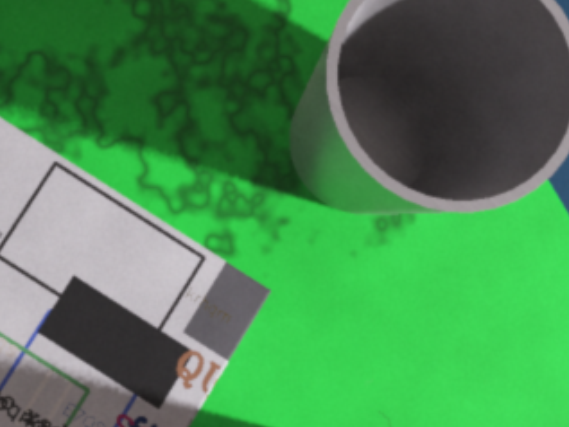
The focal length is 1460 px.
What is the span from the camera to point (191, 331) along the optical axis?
0.413m

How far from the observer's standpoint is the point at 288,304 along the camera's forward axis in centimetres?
48.0

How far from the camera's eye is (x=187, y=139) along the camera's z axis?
1.573 feet

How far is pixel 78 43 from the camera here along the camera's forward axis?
0.476 metres

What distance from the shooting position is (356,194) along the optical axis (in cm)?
42.3

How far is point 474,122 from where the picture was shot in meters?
0.453

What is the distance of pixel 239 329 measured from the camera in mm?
416
